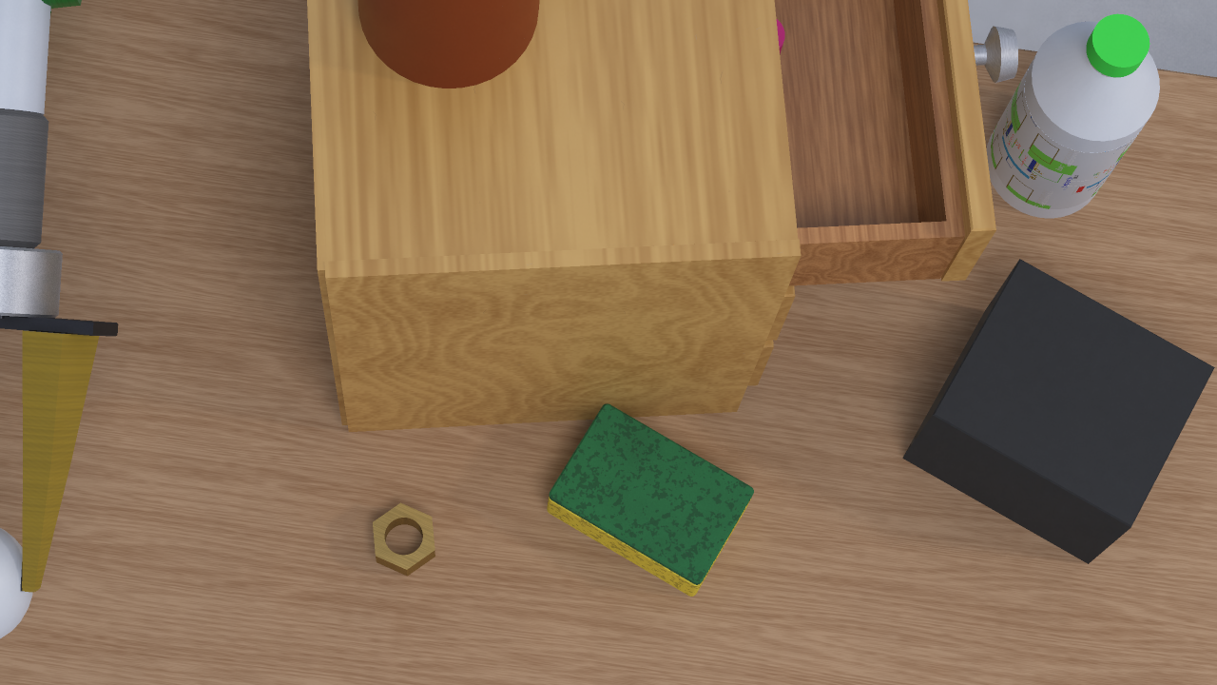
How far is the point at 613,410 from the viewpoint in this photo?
4.349 feet

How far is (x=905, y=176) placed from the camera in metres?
1.222

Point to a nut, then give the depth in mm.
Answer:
(395, 520), 1324 mm

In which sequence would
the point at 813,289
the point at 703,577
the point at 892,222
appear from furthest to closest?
the point at 813,289 > the point at 703,577 > the point at 892,222

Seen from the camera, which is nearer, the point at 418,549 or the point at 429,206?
the point at 429,206

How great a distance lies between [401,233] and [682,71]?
0.153 metres

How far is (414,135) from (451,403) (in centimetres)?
22.7

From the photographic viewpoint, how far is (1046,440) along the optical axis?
1280 millimetres

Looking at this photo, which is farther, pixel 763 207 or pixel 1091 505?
pixel 1091 505

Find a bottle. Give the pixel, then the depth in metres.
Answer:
[1073,116], 1.296 metres

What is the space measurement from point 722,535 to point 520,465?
123mm

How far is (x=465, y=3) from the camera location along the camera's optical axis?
1.047 metres

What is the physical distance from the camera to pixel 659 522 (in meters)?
1.309

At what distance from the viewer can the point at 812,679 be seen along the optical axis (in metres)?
1.327

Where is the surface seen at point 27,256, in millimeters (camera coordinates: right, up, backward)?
(-253, 38, -1069)

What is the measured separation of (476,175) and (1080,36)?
36.5cm

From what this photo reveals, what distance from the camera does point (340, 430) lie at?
4.435 feet

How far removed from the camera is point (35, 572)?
1.079 meters

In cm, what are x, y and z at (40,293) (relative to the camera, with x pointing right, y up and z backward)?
(-24.9, 2.1, -107.6)
